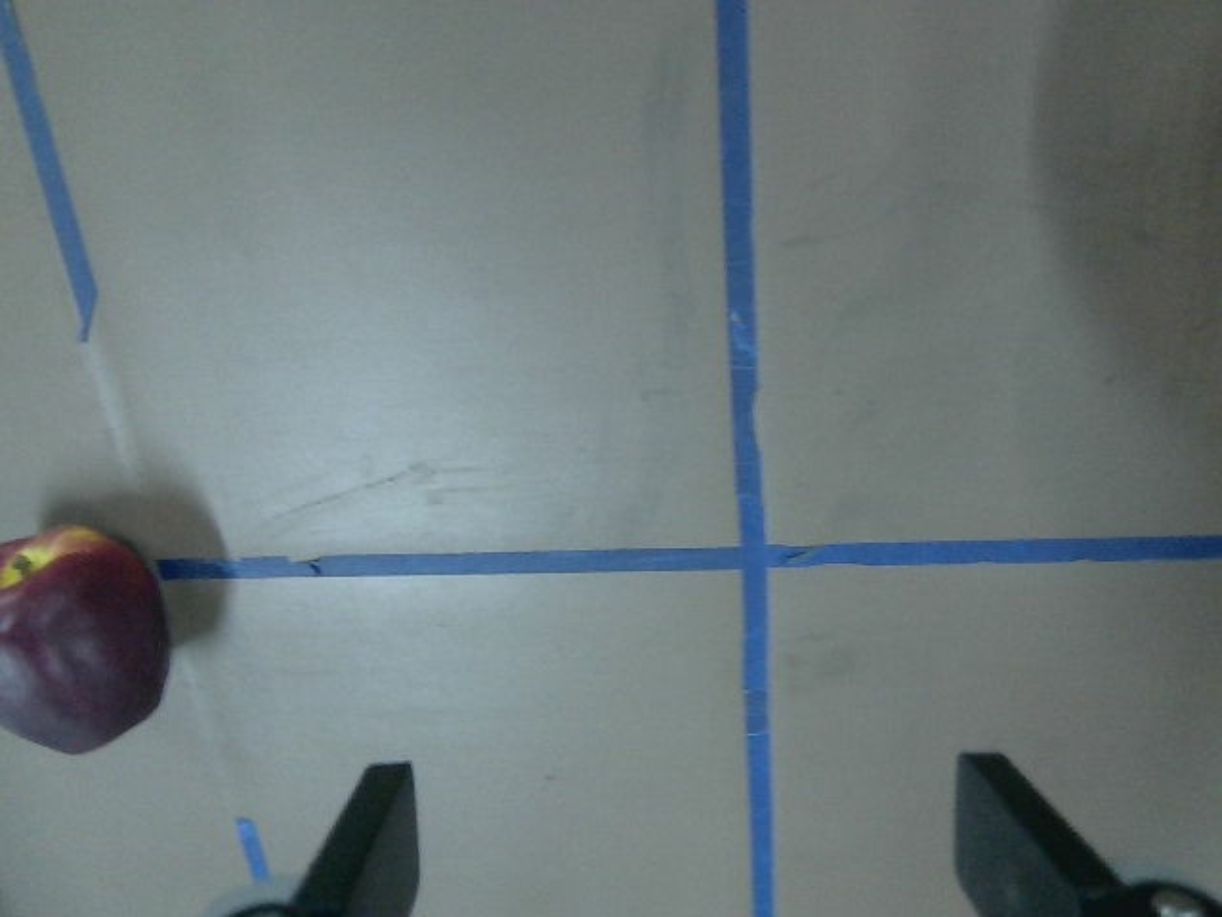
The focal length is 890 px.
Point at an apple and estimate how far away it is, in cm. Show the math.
Position in the image: (83, 612)
Endpoints: (84, 526), (84, 751)
Size in pixels = 751 - 526 = 225 px
Actual size ≈ 8.6 cm
Distance = focal length · actual size / size in pixels = 890 · 8.6 / 225 = 34.0 cm
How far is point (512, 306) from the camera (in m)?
0.315
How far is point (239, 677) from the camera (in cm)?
39.3
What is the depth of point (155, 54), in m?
0.295
